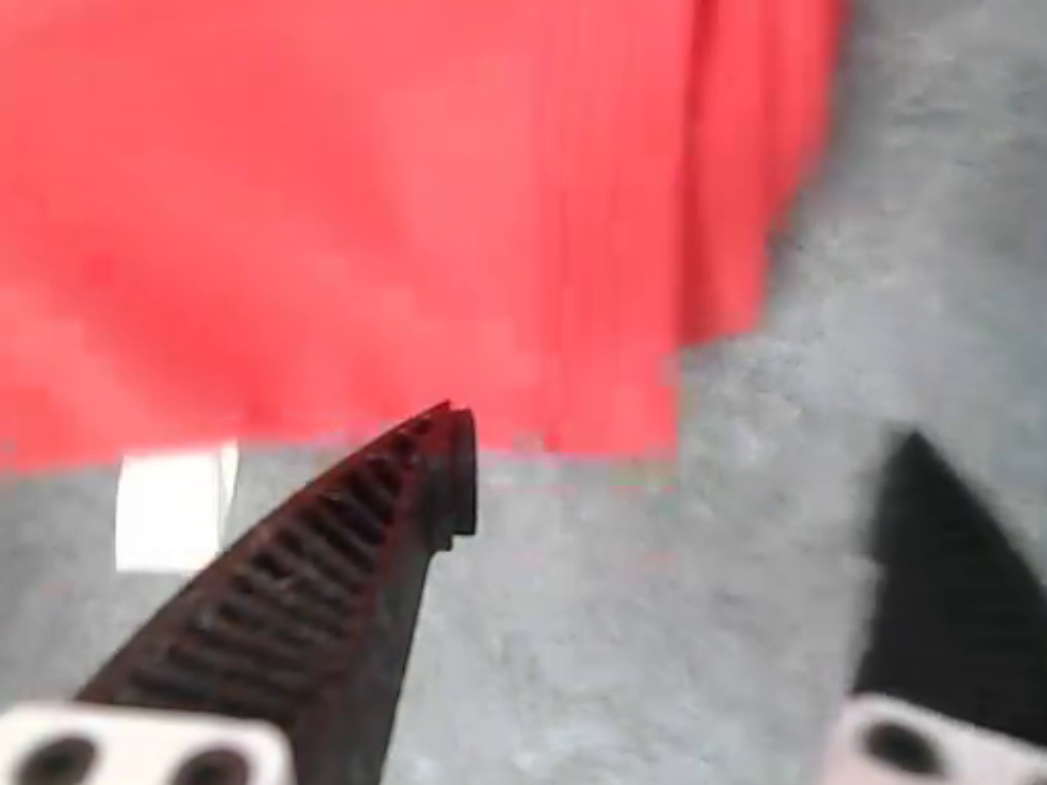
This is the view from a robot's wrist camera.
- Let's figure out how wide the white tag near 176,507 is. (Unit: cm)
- Roughly 2.2 centimeters
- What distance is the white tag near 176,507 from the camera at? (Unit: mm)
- Roughly 182 millimeters
